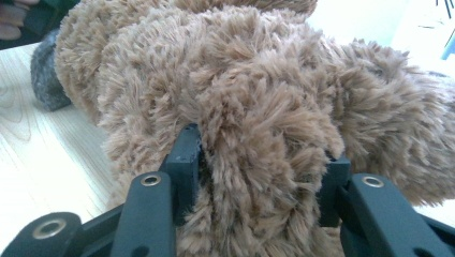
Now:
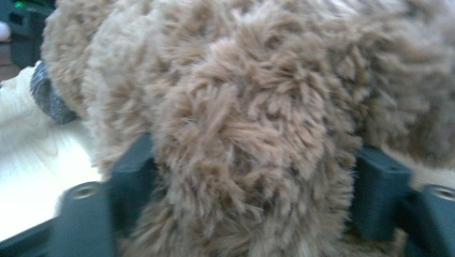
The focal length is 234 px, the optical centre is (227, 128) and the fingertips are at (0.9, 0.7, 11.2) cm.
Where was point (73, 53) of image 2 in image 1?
[89, 44]
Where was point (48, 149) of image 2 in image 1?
[20, 133]
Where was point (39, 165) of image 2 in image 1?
[6, 147]
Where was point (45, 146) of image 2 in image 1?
[16, 129]
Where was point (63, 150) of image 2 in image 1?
[38, 137]
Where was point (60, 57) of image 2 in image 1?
[75, 45]
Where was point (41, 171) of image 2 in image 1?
[6, 154]
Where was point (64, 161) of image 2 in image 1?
[38, 148]
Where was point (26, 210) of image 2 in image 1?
out of view
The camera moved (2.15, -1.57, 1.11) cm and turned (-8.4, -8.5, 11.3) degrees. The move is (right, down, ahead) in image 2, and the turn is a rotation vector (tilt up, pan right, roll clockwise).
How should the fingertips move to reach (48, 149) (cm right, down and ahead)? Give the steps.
Same point in image 1: (20, 133)
Lens distortion: small
With the camera's turn undone = (20, 133) rotated by (8.4, 8.5, -11.3) degrees = (77, 133)
Shift in x = 77 − 48 = 29 px
Pixels from centre = 77 − 227 = -150 px
Depth = (focal length × move right − pixels from centre × move ahead) ÷ shift = (234 × 2.15 − (-150) × 1.11) ÷ 29 = (503.1 − (-166.5)) ÷ 29 = 669.6 ÷ 29 = 23.1 cm
Right of the camera = (x − centre x) × depth ÷ focal length = (48 − 227) × 23.1 ÷ 234 = -17.7 cm
Down from the camera = (y − centre y) × depth ÷ focal length = (149 − 128) × 23.1 ÷ 234 = 2.1 cm
From the fingertips = (right, down, depth) − fingertips = (-17.7, 2.1, 23.1) − (0.9, 0.7, 11.2) = (-18.6, 1.4, 11.9) cm
Between the fingers? no
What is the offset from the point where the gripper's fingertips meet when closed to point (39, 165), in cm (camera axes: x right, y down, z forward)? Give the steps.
Same point in image 1: (6, 147)
Lens distortion: small
With the camera's turn undone = (6, 147) rotated by (8.4, 8.5, -11.3) degrees = (70, 147)
Shift in x = 70 − 39 = 31 px
Pixels from centre = 70 − 227 = -157 px
Depth = (focal length × move right − pixels from centre × move ahead) ÷ shift = (234 × 2.15 − (-157) × 1.11) ÷ 31 = (503.1 − (-174.27)) ÷ 31 = 677.37 ÷ 31 = 21.9 cm
Right of the camera ≈ -17.8 cm
Down from the camera ≈ 3.5 cm
From the fingertips = (right, down, depth) − fingertips = (-17.8, 3.5, 21.9) − (0.9, 0.7, 11.2) = (-18.7, 2.8, 10.7) cm
Between the fingers? no
